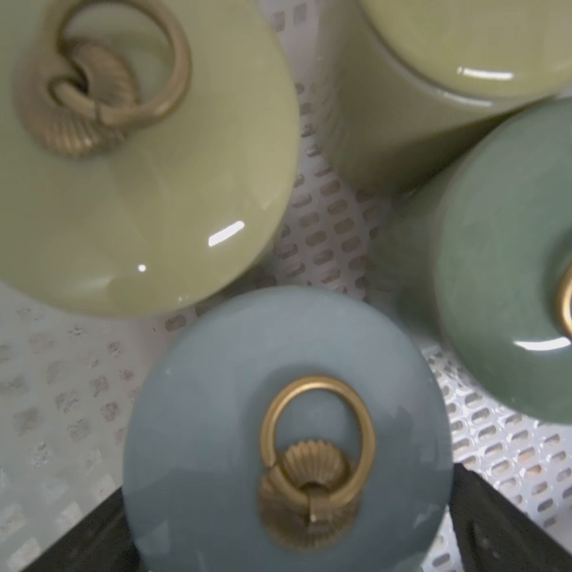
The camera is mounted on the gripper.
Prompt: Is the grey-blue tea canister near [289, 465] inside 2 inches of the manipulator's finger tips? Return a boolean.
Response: true

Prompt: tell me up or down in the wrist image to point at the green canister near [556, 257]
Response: Head up to aim at the green canister near [556, 257].

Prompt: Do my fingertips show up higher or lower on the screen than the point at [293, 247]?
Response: The fingertips are lower in the image.

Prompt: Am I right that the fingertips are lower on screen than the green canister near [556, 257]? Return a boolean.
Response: True.

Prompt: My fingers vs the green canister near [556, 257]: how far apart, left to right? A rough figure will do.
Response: 2 inches right, roughly.

